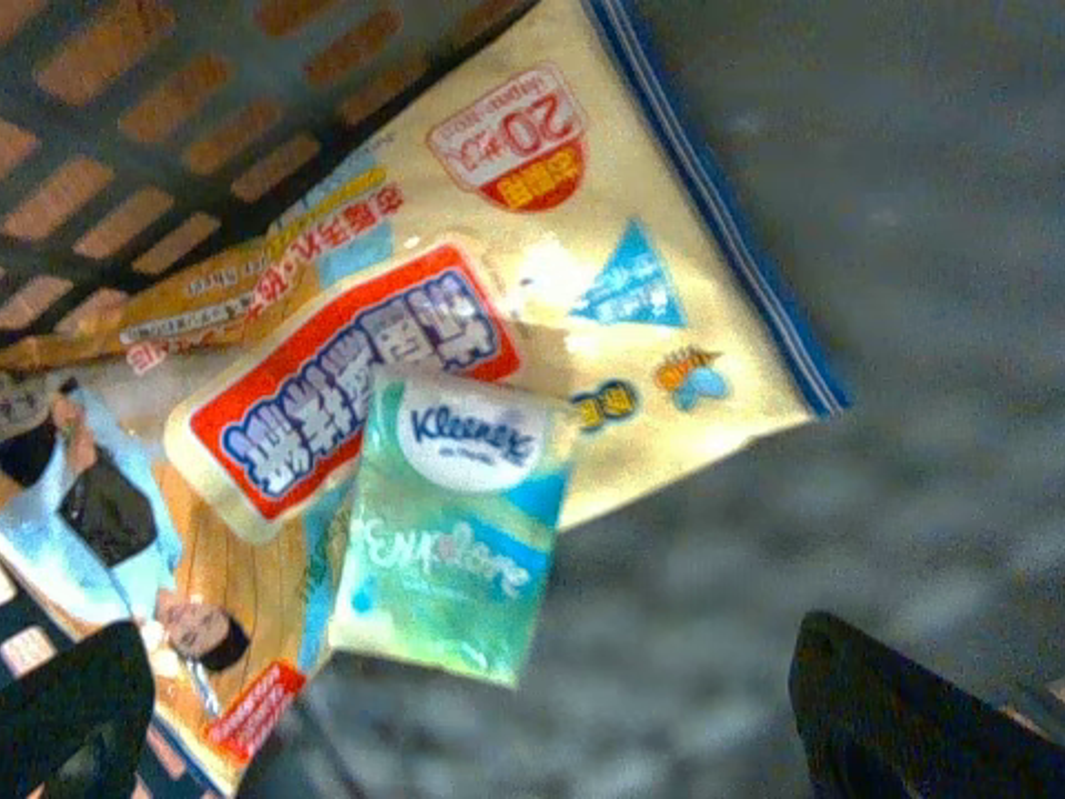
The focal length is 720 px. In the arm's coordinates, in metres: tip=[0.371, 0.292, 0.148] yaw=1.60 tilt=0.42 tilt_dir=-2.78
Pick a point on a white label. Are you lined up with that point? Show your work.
White label: at (471, 436)
Spot straight below the gripper: (521, 520)
Gap right in the image ≈ -0.012 m
Gap up in the image ≈ 0.021 m
Image right, in the arm's axes = (cos(yaw), sin(yaw)) = (cos(1.60), sin(1.60)) = (-0.029, 1.000)
Image up, in the arm's axes = (-sin(yaw), cos(yaw)) = (-1.000, -0.029)
Move = gap right * image right + gap up * image up = -0.012 * (-0.029, 1.000) + 0.021 * (-1.000, -0.029) = (-0.021, -0.013) m
New position = tip + move = (0.371, 0.292) + (-0.021, -0.013) = (0.350, 0.279) m
Distance to move = sqrt((-0.021)^2 + (-0.013)^2) = 0.025 m
Lined up (within 0.02 m)? 0.025 >= 0.02, so no
